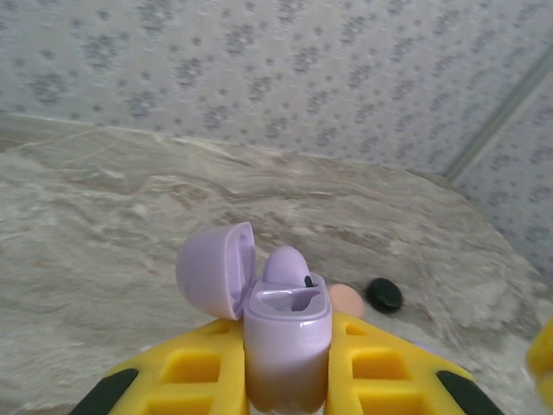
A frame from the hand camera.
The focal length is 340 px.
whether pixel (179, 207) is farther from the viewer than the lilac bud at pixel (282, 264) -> yep
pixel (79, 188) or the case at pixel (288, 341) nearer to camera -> the case at pixel (288, 341)
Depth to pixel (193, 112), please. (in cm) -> 54.6 cm
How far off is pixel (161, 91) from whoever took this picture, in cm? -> 50.3 cm
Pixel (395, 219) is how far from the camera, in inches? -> 24.3 in
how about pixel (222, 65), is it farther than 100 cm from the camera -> nope
